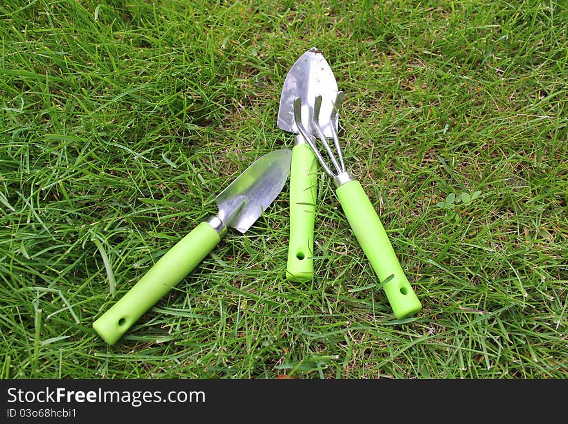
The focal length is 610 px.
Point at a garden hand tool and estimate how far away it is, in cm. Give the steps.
Position in the image: (359, 210)
Edges: (299, 97), (410, 314)
Size in pixels = sqrt((410 - 299)**2 + (314 - 97)**2) = 244 px
True size ~ 22.5 cm
Depth = focal length * true size / size in pixels = 610 * 22.5 / 244 = 56.2 cm
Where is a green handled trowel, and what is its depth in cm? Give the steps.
Position in the image: (303, 156)
Edges: (299, 280), (310, 50)
Size in pixels = sqrt((310 - 299)**2 + (280 - 50)**2) = 230 px
True size ~ 22.7 cm
Depth = focal length * true size / size in pixels = 610 * 22.7 / 230 = 60.2 cm
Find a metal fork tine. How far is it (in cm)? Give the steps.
Position in the image: (334, 130)
Edges: (337, 92), (342, 171)
Size in pixels = sqrt((342 - 337)**2 + (171 - 92)**2) = 79 px
True size ~ 8.0 cm
Depth = focal length * true size / size in pixels = 610 * 8.0 / 79 = 61.8 cm
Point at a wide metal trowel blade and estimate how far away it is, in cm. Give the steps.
Position in the image: (307, 90)
Edges: (299, 133), (316, 48)
Size in pixels = sqrt((316 - 299)**2 + (133 - 48)**2) = 87 px
True size ~ 9.1 cm
Depth = focal length * true size / size in pixels = 610 * 9.1 / 87 = 63.8 cm
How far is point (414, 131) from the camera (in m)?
0.630
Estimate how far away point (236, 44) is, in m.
0.664
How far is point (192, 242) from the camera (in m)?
0.564
